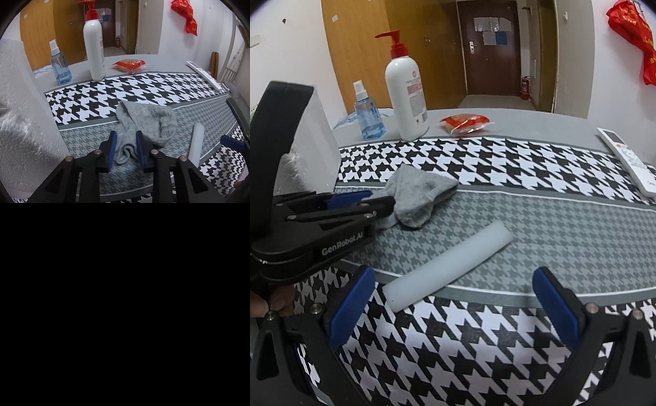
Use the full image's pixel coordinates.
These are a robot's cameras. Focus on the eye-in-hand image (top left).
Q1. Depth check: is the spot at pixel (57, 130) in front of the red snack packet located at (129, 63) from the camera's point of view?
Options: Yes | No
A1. Yes

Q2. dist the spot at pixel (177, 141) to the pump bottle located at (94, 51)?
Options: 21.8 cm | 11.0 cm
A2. 21.8 cm

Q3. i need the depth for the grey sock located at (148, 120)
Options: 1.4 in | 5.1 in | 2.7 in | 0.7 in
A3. 5.1 in

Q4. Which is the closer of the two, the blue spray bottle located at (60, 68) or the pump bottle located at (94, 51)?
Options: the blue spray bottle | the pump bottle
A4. the pump bottle

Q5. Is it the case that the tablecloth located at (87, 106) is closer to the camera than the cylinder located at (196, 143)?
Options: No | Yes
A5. No

